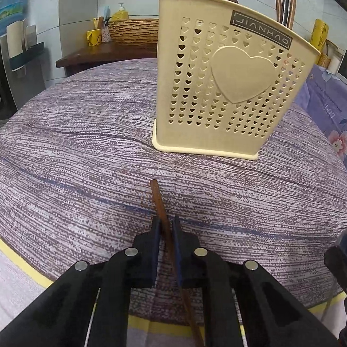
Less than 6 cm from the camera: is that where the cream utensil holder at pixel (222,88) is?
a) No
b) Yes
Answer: a) No
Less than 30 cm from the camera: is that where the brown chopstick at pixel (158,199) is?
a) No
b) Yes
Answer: b) Yes
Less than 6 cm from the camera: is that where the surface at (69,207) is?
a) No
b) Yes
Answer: a) No
